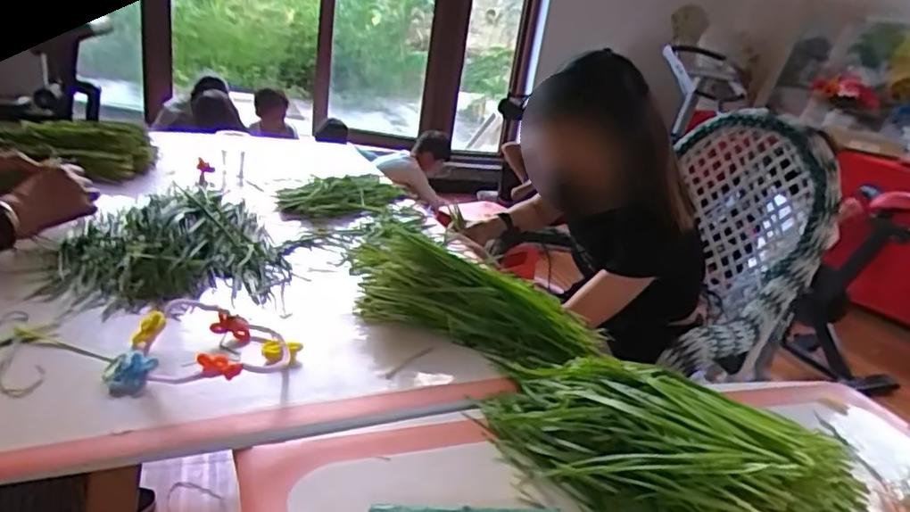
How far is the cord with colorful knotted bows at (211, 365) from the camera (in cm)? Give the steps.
Endpoints: (103, 376), (301, 344)
Physical size ~ 21.8 cm
Size in pixels = sqrt((301 - 103)**2 + (376 - 344)**2) = 201 px
Focal length ~ 620 px
Depth = focal length * physical size / size in pixels = 620 * 21.8 / 201 = 67.2 cm
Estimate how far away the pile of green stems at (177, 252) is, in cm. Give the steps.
Endpoints: (29, 297), (291, 272)
Physical size ~ 36.8 cm
Size in pixels = sqrt((291 - 29)**2 + (297 - 272)**2) = 263 px
Depth = focal length * physical size / size in pixels = 620 * 36.8 / 263 = 86.8 cm
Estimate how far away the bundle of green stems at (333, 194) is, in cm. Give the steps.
Endpoints: (276, 203), (406, 193)
Physical size ~ 26.2 cm
Size in pixels = sqrt((406 - 276)**2 + (203 - 193)**2) = 130 px
Depth = focal length * physical size / size in pixels = 620 * 26.2 / 130 = 125.0 cm
